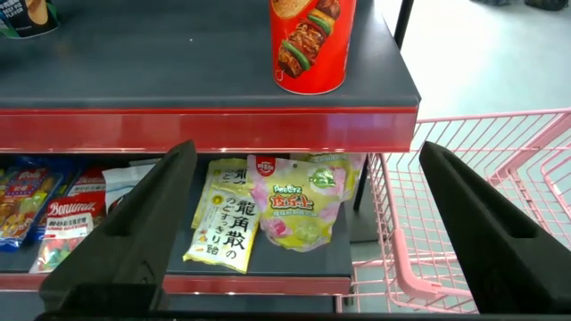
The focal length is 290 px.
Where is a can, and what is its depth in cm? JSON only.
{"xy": [312, 22], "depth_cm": 20.0}
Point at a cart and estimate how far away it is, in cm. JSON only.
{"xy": [522, 160], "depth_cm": 60.8}
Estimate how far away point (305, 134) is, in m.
0.249
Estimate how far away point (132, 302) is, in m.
0.063
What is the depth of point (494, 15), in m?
2.423
